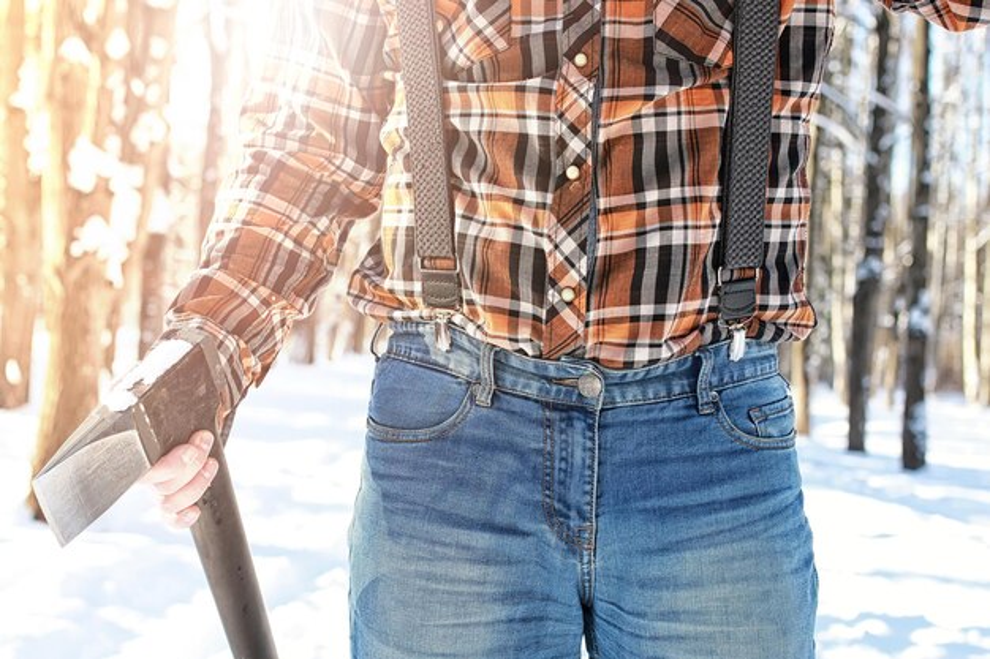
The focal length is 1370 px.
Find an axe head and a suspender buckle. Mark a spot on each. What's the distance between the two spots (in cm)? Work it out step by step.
Axe head: pixel (130, 433), depth: about 112.3 cm
Suspender buckle: pixel (737, 308), depth: about 119.1 cm
Difference across the image: about 52.2 cm
Depth difference = 119.1 - 112.3 = 6.8 cm
Straight-line distance = sqrt(difference across the image^2 + depth difference^2) = sqrt(52.2^2 + 6.8^2) = 52.6 cm
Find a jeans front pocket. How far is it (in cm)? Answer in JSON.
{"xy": [416, 402], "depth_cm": 122.3}
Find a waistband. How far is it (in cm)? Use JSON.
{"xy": [582, 372], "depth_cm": 118.2}
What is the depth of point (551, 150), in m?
1.183
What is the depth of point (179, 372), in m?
1.175
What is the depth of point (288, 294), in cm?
129.3
